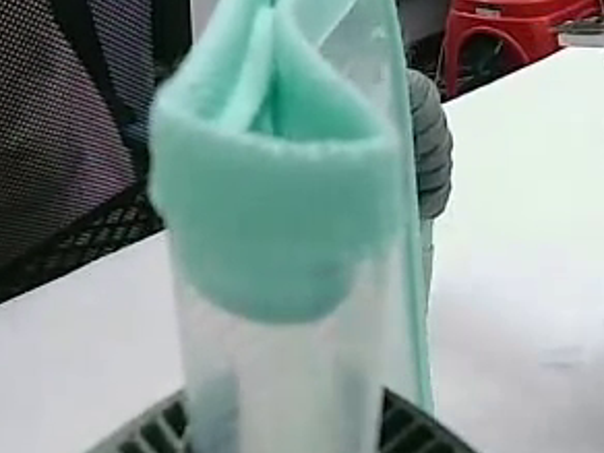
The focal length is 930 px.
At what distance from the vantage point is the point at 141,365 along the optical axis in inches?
15.98

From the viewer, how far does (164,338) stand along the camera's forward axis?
417mm

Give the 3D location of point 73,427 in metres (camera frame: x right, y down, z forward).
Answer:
(-0.093, 0.081, 0.382)

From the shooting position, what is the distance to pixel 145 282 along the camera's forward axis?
1.514ft

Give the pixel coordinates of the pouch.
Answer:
[288,129]

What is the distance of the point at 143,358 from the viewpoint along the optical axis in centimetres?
40.8

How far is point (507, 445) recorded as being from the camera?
1.172 ft

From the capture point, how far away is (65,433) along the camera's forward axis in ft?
1.25

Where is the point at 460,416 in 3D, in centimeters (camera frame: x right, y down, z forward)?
(6.3, 7.6, 37.6)

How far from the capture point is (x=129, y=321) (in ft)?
1.43

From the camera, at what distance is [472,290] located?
0.44 m
